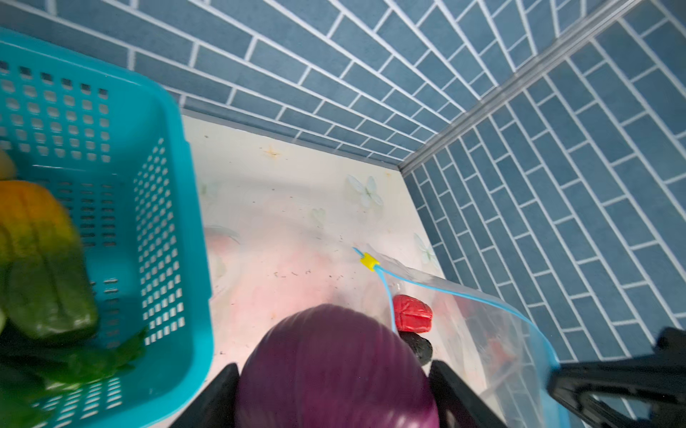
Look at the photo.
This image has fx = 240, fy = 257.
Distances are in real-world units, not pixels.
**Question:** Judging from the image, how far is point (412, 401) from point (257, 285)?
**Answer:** Roughly 28.5 centimetres.

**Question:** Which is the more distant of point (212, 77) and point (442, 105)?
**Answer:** Point (442, 105).

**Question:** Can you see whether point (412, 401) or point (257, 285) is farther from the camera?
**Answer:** Point (257, 285).

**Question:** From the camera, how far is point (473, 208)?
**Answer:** Roughly 67.4 centimetres.

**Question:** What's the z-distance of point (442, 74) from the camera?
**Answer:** Roughly 49.7 centimetres.

